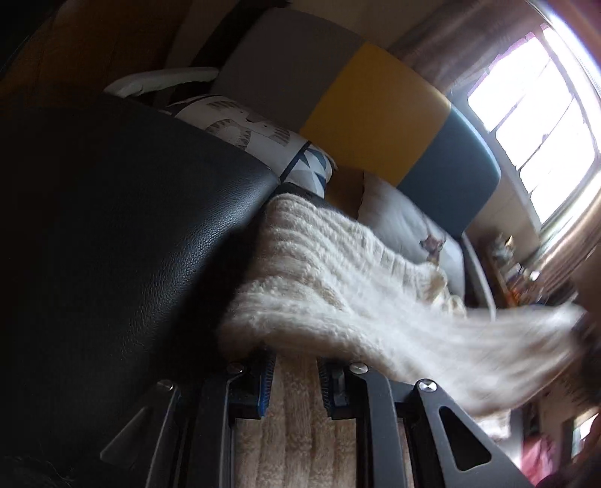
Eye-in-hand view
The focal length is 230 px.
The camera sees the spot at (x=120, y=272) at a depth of 12.4 cm.
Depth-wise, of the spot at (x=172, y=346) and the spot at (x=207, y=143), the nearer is the spot at (x=172, y=346).
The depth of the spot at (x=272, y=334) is 9.4 cm.
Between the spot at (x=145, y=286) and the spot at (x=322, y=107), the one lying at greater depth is the spot at (x=322, y=107).
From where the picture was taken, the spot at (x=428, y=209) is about 74.2 cm away.
